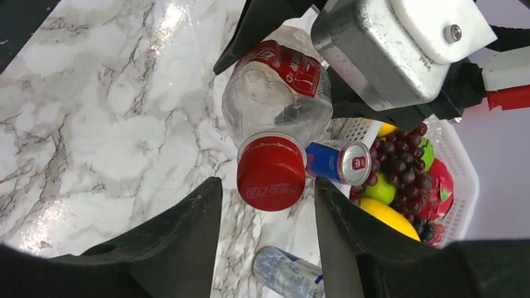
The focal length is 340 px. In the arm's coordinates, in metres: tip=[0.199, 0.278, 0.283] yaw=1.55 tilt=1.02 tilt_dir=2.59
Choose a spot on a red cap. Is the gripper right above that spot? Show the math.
Red cap: pixel (270, 173)
Spot straight below the gripper: (267, 185)
Gap right in the picture ≈ -0.004 m
Gap up in the picture ≈ 0.007 m
Picture right, in the arm's axes = (cos(yaw), sin(yaw)) = (cos(1.55), sin(1.55)) = (0.021, 1.000)
Picture up, in the arm's axes = (-sin(yaw), cos(yaw)) = (-1.000, 0.021)
Move = gap right × picture right + gap up × picture up = -0.004 × (0.021, 1.000) + 0.007 × (-1.000, 0.021) = (-0.007, -0.004) m
New position = tip + move = (0.199, 0.278) + (-0.007, -0.004) = (0.192, 0.274) m
Distance to move = √((-0.007)² + (-0.004)²) = 0.008 m
Lined up (within 0.02 m)? 0.008 < 0.02, so yes
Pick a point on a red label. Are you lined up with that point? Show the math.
Red label: pixel (297, 69)
Spot straight below the gripper: (267, 185)
Gap right in the picture ≈ 0.044 m
Gap up in the picture ≈ 0.058 m
Picture right, in the arm's axes = (cos(yaw), sin(yaw)) = (cos(1.55), sin(1.55)) = (0.021, 1.000)
Picture up, in the arm's axes = (-sin(yaw), cos(yaw)) = (-1.000, 0.021)
Move = gap right × picture right + gap up × picture up = 0.044 × (0.021, 1.000) + 0.058 × (-1.000, 0.021) = (-0.057, 0.045) m
New position = tip + move = (0.199, 0.278) + (-0.057, 0.045) = (0.142, 0.323) m
Distance to move = √((-0.057)² + 0.045²) = 0.073 m
Lined up (within 0.02 m)? 0.073 ≥ 0.02, so no
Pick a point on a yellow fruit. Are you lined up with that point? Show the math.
Yellow fruit: pixel (384, 213)
Spot straight below the gripper: (267, 185)
Gap right in the picture ≈ 0.344 m
Gap up in the picture ≈ -0.106 m
Picture right, in the arm's axes = (cos(yaw), sin(yaw)) = (cos(1.55), sin(1.55)) = (0.021, 1.000)
Picture up, in the arm's axes = (-sin(yaw), cos(yaw)) = (-1.000, 0.021)
Move = gap right × picture right + gap up × picture up = 0.344 × (0.021, 1.000) + (-0.106) × (-1.000, 0.021) = (0.113, 0.342) m
New position = tip + move = (0.199, 0.278) + (0.113, 0.342) = (0.312, 0.620) m
Distance to move = √(0.113² + 0.342²) = 0.360 m
Lined up (within 0.02 m)? 0.360 ≥ 0.02, so no
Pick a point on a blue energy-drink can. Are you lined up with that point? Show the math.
Blue energy-drink can: pixel (340, 160)
Spot straight below the gripper: (267, 185)
Gap right in the picture ≈ 0.206 m
Gap up in the picture ≈ -0.015 m (measured in the arm's xy plane; from this camera angle, the point appears above the landing spot)
Picture right, in the arm's axes = (cos(yaw), sin(yaw)) = (cos(1.55), sin(1.55)) = (0.021, 1.000)
Picture up, in the arm's axes = (-sin(yaw), cos(yaw)) = (-1.000, 0.021)
Move = gap right × picture right + gap up × picture up = 0.206 × (0.021, 1.000) + (-0.015) × (-1.000, 0.021) = (0.019, 0.206) m
New position = tip + move = (0.199, 0.278) + (0.019, 0.206) = (0.218, 0.484) m
Distance to move = √(0.019² + 0.206²) = 0.207 m
Lined up (within 0.02 m)? 0.207 ≥ 0.02, so no
